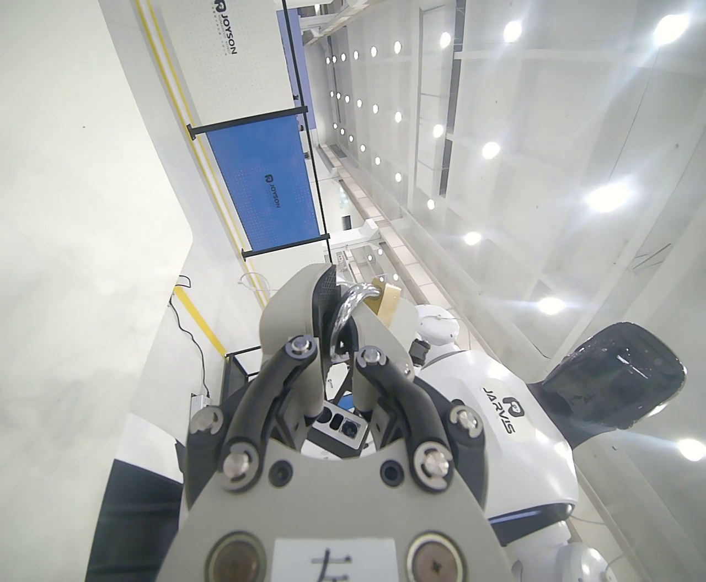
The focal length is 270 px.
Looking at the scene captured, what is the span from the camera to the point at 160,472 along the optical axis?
2.232 ft

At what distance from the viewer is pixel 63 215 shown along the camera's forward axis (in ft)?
0.811

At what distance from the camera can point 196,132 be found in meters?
2.409

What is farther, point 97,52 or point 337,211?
point 337,211

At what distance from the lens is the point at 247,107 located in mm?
2370

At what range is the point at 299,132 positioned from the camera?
8.503 feet

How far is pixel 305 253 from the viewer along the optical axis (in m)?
3.541

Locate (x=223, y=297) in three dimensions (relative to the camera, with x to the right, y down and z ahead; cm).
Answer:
(-111.6, 6.5, 243.3)

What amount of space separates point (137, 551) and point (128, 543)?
0.100 feet

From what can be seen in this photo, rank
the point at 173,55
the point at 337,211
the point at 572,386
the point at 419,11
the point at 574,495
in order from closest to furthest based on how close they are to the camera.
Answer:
1. the point at 574,495
2. the point at 572,386
3. the point at 173,55
4. the point at 419,11
5. the point at 337,211

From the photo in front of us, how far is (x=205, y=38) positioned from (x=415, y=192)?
18.250 feet

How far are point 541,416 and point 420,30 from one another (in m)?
7.366

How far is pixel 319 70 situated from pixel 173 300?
8990 millimetres

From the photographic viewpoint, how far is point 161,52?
1999mm

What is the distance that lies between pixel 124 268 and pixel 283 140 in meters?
2.712

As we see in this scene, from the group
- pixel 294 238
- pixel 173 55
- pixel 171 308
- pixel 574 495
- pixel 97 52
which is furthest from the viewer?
pixel 294 238

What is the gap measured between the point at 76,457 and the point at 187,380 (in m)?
1.516

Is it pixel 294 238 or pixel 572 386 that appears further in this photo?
pixel 294 238

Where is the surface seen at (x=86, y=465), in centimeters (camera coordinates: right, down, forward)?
(-23.6, 16.2, 22.1)

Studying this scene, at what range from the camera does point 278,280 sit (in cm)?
377.6

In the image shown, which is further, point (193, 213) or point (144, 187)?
point (193, 213)

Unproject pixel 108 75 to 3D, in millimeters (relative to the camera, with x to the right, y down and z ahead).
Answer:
(-341, -312, 345)

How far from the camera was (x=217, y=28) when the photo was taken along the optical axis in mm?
1968
